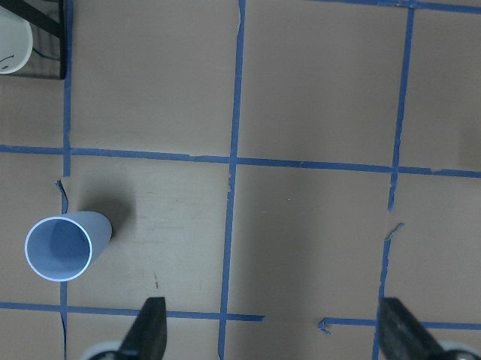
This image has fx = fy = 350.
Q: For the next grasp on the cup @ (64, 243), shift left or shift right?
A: left
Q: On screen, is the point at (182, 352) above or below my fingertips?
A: below
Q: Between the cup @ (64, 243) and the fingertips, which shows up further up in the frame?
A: the cup @ (64, 243)
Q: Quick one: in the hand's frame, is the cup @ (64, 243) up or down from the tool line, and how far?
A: down: 6.3 cm
